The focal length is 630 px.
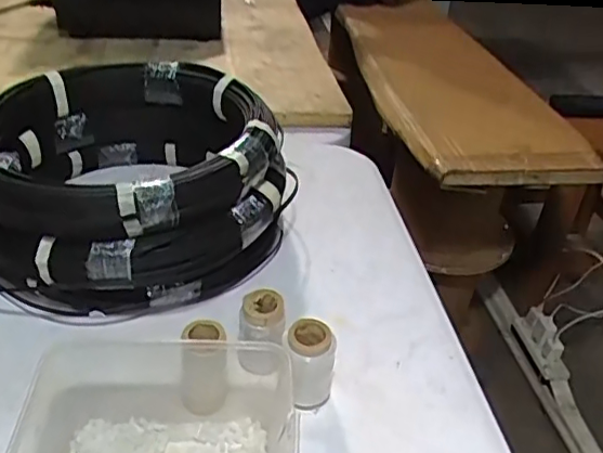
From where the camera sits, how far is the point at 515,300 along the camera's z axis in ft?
5.776

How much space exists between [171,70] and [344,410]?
43.5cm

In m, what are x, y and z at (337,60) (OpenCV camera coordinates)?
(0.120, -0.560, 2.130)

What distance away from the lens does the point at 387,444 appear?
473mm

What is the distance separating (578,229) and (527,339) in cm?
59.2

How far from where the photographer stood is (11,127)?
25.27 inches

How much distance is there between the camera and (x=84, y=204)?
1.613 ft

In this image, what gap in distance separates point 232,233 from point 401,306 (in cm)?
17.5

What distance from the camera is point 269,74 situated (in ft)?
3.294

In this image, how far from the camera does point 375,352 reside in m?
0.546

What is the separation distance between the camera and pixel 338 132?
2.927ft

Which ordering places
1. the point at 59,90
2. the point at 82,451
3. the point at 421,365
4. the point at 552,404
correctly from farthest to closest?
the point at 552,404
the point at 59,90
the point at 421,365
the point at 82,451

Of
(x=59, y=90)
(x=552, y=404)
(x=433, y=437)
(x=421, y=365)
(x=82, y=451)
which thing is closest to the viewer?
(x=82, y=451)

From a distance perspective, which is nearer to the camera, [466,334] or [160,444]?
[160,444]

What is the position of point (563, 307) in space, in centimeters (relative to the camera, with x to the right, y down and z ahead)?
(61.5, 19.0, 150.9)

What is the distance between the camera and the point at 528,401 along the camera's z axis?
1.444 m

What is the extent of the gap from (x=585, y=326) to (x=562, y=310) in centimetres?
6.5

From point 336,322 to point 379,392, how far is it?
0.085 m

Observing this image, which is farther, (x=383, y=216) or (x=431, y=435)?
(x=383, y=216)

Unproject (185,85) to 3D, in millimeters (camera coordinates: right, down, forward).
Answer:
(-132, -161, 714)

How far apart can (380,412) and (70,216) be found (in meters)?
0.290

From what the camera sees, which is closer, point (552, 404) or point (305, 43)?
point (305, 43)

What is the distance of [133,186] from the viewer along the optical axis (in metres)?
0.500
